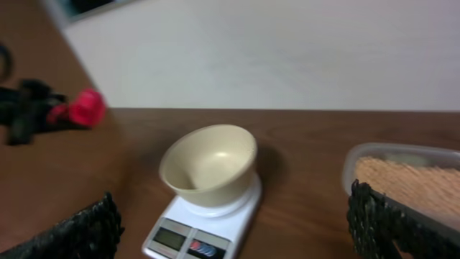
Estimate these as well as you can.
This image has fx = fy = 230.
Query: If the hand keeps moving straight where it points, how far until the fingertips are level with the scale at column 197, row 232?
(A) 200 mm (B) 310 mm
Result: (A) 200 mm
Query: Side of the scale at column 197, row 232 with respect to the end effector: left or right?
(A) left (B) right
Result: (A) left
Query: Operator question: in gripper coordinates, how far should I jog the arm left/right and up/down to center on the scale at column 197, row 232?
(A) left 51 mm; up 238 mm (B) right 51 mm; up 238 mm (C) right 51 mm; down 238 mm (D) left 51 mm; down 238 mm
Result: (D) left 51 mm; down 238 mm
